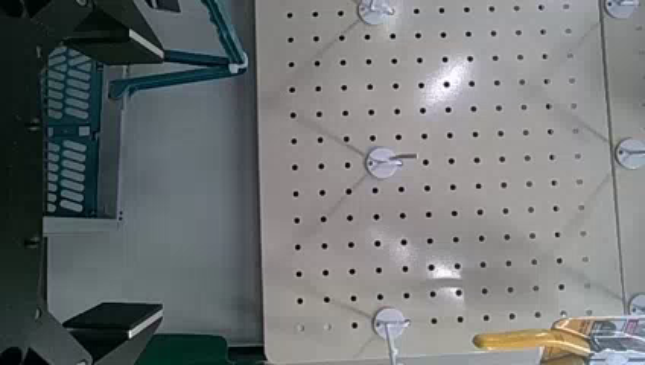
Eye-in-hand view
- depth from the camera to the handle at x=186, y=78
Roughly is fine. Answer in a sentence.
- The handle at x=186, y=78 appears at a camera distance of 30 cm.
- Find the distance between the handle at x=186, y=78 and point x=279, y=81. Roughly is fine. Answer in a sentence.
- The real-world distance between the handle at x=186, y=78 and point x=279, y=81 is approximately 10 cm.
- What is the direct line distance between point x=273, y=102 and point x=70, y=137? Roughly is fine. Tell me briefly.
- The distance of point x=273, y=102 from point x=70, y=137 is about 19 cm.
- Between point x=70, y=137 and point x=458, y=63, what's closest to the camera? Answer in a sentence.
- Of point x=70, y=137 and point x=458, y=63, the lower depth value goes to point x=70, y=137.
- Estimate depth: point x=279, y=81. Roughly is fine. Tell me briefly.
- The distance from the camera to point x=279, y=81 is 37 cm.
